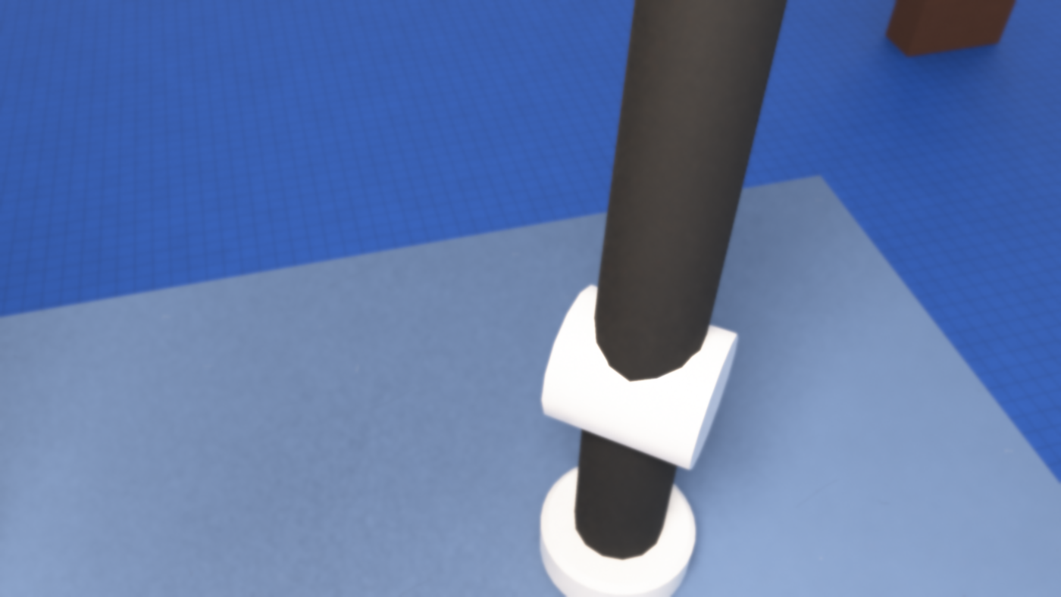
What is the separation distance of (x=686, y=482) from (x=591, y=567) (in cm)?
11.7

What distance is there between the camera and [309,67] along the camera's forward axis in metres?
2.445

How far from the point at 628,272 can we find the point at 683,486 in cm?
28.2

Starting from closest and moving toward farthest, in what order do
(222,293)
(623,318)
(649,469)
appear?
(623,318)
(649,469)
(222,293)

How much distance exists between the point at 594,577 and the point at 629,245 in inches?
9.76

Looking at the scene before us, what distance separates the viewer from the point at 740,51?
0.354 metres

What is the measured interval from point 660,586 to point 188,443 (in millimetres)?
346

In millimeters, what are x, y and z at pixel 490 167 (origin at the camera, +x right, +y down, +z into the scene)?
(-90, -297, 2174)

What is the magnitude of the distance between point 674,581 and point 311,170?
5.665ft

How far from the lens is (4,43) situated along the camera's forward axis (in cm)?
250.0

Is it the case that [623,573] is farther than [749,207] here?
No

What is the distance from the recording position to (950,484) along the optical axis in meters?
0.672

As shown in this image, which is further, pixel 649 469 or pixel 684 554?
pixel 684 554

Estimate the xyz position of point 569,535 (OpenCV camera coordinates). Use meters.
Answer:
(0.024, 0.148, 0.599)

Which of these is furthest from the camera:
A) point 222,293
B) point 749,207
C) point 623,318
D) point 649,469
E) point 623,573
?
point 749,207

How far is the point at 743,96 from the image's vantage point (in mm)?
368

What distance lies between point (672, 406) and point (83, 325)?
0.518m

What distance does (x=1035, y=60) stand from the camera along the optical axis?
2531 millimetres

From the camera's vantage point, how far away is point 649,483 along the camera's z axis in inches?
20.92

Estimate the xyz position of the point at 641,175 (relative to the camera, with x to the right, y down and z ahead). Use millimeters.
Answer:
(46, -51, 398)

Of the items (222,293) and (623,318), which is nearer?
(623,318)

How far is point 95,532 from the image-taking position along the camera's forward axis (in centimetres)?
63.4

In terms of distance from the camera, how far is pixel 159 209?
2052mm
